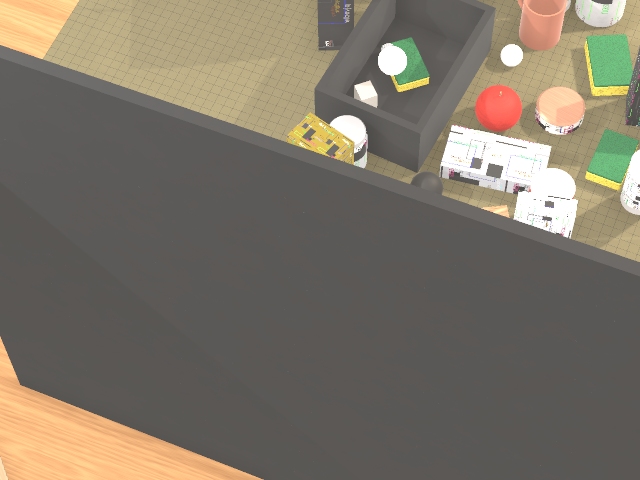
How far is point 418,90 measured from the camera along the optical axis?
2.789 metres

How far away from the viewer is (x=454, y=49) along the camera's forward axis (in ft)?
9.301

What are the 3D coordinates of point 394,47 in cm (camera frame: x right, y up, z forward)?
(13.0, 33.6, 272.7)

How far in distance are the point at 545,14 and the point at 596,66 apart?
0.508ft

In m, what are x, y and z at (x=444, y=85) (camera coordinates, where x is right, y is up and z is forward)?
(0.211, 0.262, 2.650)

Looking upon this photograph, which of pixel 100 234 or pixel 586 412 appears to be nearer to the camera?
pixel 586 412

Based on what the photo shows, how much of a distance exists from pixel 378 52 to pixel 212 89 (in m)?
0.308

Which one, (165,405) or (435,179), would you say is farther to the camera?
(165,405)

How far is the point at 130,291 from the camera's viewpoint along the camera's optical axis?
268.0cm

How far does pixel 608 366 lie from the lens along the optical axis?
2230mm

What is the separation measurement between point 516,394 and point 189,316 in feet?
1.944

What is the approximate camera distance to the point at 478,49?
274.3cm

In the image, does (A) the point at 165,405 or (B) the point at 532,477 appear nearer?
(B) the point at 532,477

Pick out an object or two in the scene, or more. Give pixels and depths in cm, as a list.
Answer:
- bulb [392,59]: 271.4 cm

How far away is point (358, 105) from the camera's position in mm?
2631

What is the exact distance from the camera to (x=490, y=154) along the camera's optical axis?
267.6 cm

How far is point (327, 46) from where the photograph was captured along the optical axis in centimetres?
283.0

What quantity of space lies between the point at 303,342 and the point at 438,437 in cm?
30.2
